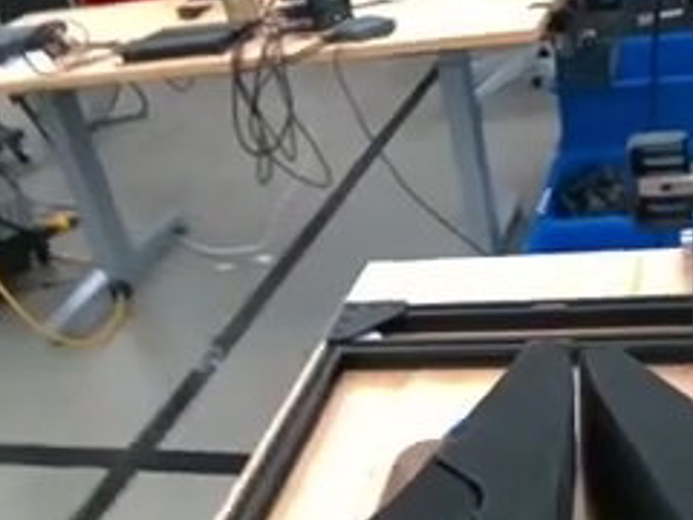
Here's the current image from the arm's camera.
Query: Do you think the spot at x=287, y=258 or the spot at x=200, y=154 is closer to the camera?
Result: Should be the spot at x=287, y=258.
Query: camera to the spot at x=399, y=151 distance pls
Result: Approximately 3.43 meters.
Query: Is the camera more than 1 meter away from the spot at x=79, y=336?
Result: Yes
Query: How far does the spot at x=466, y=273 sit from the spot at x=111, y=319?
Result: Best guess: 2.08 meters.
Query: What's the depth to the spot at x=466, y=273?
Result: That's 0.90 meters.
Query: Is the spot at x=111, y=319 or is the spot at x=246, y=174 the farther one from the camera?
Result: The spot at x=246, y=174 is deeper.
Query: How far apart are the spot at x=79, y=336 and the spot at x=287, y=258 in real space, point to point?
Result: It's about 0.62 meters.
